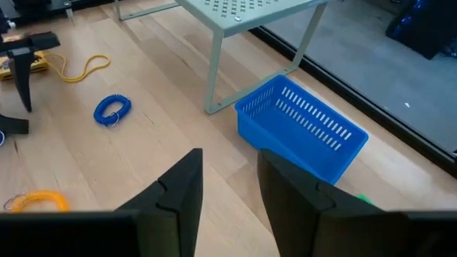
To reach the blue coil near <108, 121>, the hand has to go left.
The left/right gap between the gripper fingers and the blue basket near <290, 125> measures 118 mm to the right.
The forward offset of the blue basket near <290, 125> from the gripper's fingertips along the gripper's axis is 274 mm.
For the fingertips to be even with the blue coil near <108, 121>, the arm must advance 238 mm.
